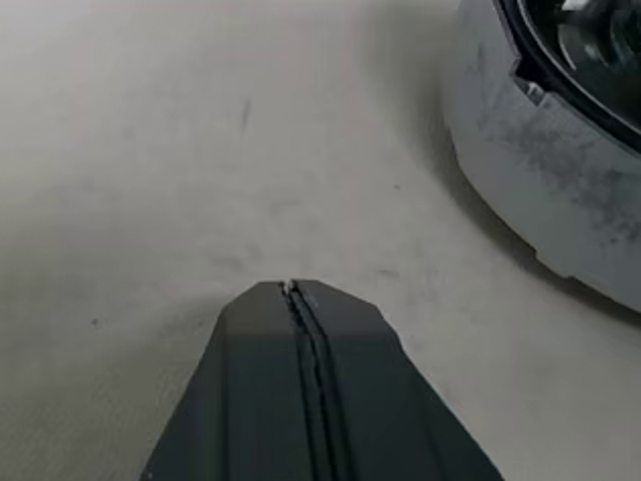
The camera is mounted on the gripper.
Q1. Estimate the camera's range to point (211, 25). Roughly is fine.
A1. roughly 143 millimeters

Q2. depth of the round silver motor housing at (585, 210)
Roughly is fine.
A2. roughly 108 millimeters

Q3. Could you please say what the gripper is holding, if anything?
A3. The gripper does not appear to be holding anything, as its fingers are closed together.

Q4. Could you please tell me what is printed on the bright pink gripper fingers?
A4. The fingers are dark, not pink, with no visible print.

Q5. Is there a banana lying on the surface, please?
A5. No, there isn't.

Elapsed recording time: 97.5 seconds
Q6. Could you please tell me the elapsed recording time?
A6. The elapsed recording time is 97.5 seconds.

